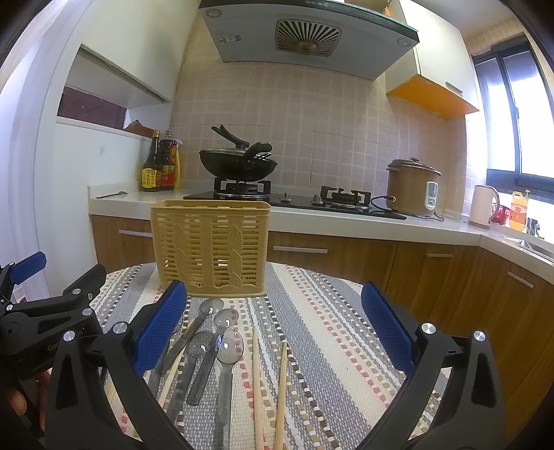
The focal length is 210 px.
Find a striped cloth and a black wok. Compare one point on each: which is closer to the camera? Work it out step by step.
Striped cloth: pixel (343, 381), depth ≈ 17.3 cm
Black wok: pixel (237, 164), depth ≈ 69.5 cm
Compare the depths: 17.3 < 69.5
Closer to the camera: striped cloth
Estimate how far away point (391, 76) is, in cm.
89.7
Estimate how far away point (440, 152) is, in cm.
106.5
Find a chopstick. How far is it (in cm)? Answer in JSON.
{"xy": [281, 402], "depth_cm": 15.1}
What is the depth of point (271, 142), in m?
1.06
